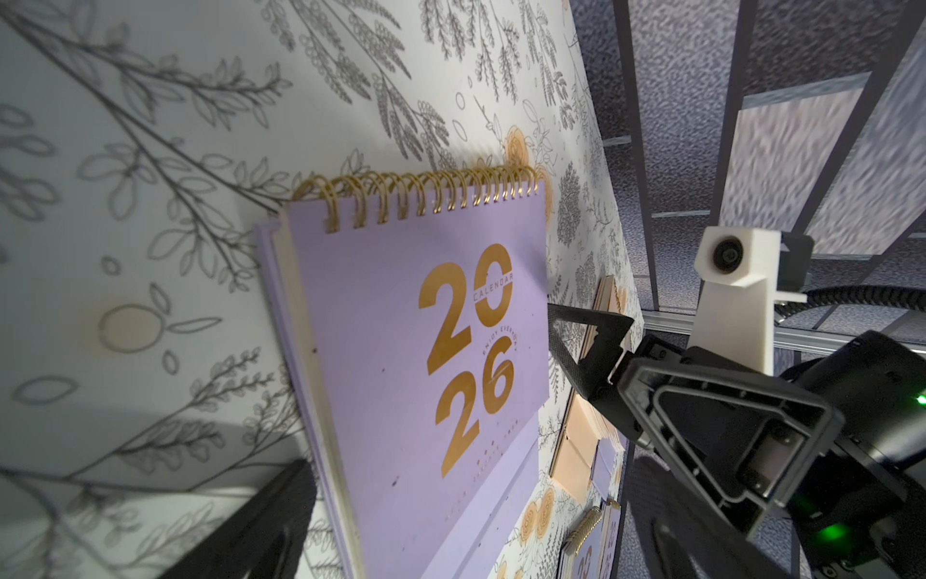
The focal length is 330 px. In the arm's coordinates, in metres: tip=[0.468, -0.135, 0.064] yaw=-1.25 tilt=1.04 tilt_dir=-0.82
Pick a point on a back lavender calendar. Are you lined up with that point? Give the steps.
Back lavender calendar: pixel (410, 302)
Going straight down, the gripper lands at: (396, 440)
Error right in the picture ≈ 0.006 m
Error up in the picture ≈ 0.044 m
Picture right, in the arm's axes = (cos(yaw), sin(yaw)) = (cos(-1.25), sin(-1.25)) = (0.315, -0.949)
Picture up, in the arm's axes = (-sin(yaw), cos(yaw)) = (0.949, 0.315)
Move = error right * picture right + error up * picture up = 0.006 * (0.315, -0.949) + 0.044 * (0.949, 0.315) = (0.044, 0.008) m
New position = tip + move = (0.468, -0.135) + (0.044, 0.008) = (0.512, -0.127) m
Distance to move = sqrt(0.044^2 + 0.008^2) = 0.045 m
Lined up (within 0.02 m)? 0.045 >= 0.02, so no
